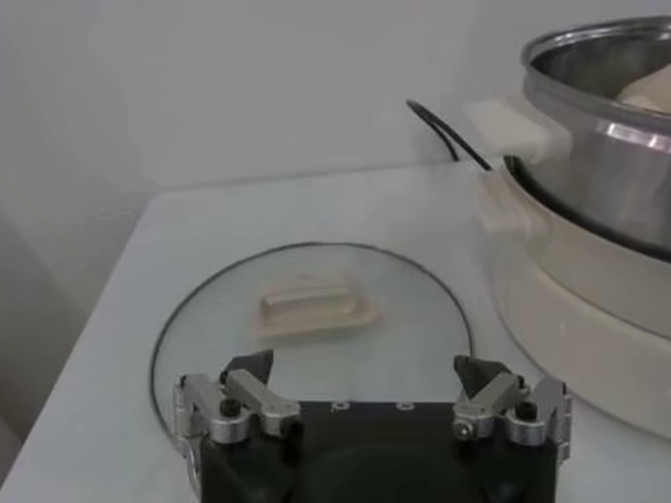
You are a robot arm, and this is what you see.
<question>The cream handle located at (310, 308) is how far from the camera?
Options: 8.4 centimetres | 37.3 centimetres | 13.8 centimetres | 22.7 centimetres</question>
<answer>37.3 centimetres</answer>
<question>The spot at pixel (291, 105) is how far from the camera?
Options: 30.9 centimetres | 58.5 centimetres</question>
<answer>58.5 centimetres</answer>
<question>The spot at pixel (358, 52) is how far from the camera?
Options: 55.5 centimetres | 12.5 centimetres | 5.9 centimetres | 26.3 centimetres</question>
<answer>55.5 centimetres</answer>
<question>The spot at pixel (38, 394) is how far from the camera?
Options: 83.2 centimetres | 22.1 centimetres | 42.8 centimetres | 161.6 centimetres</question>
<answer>83.2 centimetres</answer>
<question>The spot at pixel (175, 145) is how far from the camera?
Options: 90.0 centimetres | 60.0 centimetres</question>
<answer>60.0 centimetres</answer>
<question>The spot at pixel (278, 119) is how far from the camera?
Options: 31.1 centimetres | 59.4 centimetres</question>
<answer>59.4 centimetres</answer>
